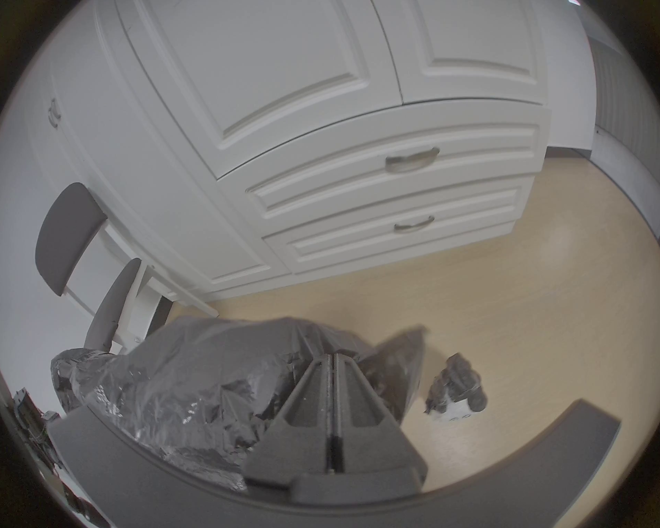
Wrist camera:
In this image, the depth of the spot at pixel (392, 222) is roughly 17.3in.
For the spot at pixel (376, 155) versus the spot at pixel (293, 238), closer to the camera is the spot at pixel (376, 155).
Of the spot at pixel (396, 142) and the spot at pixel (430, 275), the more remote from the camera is the spot at pixel (430, 275).
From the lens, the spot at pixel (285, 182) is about 13.6in away.
